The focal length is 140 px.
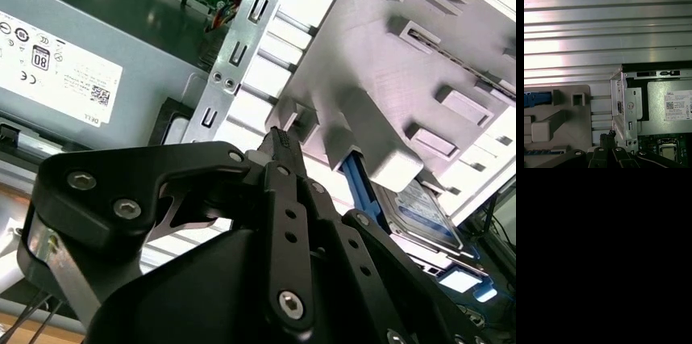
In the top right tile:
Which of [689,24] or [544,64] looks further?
[689,24]

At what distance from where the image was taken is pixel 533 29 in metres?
0.347

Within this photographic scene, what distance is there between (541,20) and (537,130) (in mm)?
287

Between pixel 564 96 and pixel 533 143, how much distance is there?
0.140 m

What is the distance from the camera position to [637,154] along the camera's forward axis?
11.2 centimetres

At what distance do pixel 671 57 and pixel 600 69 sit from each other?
0.620ft

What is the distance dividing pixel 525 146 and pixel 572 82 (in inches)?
7.81

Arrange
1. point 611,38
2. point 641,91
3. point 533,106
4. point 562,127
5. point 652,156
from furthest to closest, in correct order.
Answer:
point 611,38 → point 562,127 → point 533,106 → point 641,91 → point 652,156

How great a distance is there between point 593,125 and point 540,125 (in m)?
0.167

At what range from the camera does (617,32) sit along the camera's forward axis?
14.31 inches

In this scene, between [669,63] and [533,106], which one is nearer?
[669,63]

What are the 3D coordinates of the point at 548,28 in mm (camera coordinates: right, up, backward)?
(-154, 144, -350)

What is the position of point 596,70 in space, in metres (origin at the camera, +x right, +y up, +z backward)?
(-0.028, 0.035, -0.356)

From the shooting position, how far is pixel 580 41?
355 mm

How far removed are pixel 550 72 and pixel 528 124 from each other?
0.139 metres

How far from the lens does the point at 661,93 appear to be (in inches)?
7.99

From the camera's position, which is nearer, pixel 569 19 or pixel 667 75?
pixel 667 75

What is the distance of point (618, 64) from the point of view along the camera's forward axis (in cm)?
36.0

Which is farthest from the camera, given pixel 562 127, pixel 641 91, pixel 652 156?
pixel 562 127

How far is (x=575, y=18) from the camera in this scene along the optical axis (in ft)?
1.167

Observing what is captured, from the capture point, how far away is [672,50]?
0.373 metres

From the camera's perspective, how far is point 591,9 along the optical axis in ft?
1.180

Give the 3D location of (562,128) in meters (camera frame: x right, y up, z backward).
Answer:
(-0.113, -0.110, -0.337)
